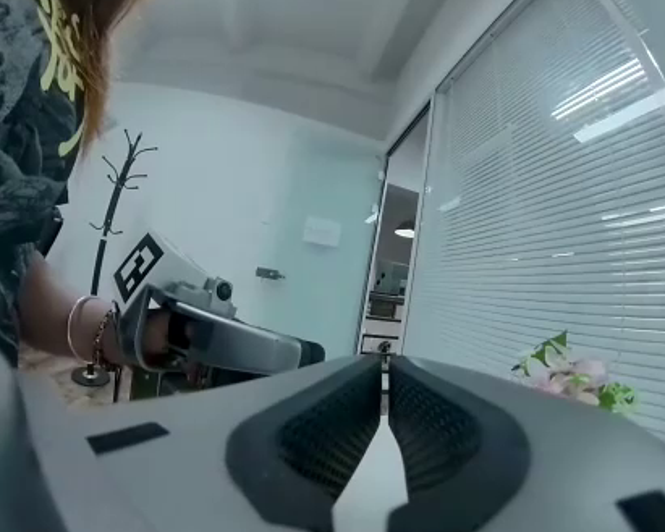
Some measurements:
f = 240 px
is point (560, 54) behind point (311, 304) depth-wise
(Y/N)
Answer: N.
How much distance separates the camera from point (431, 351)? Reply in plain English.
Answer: Point (431, 351) is at a depth of 947mm.
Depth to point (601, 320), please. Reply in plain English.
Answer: From where the picture was taken, point (601, 320) is about 313mm away.
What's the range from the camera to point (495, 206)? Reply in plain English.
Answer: The distance from the camera to point (495, 206) is 705mm.
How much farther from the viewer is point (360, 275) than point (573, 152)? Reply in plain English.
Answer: The camera's distance to point (360, 275) is greater than its distance to point (573, 152) by 1644mm.
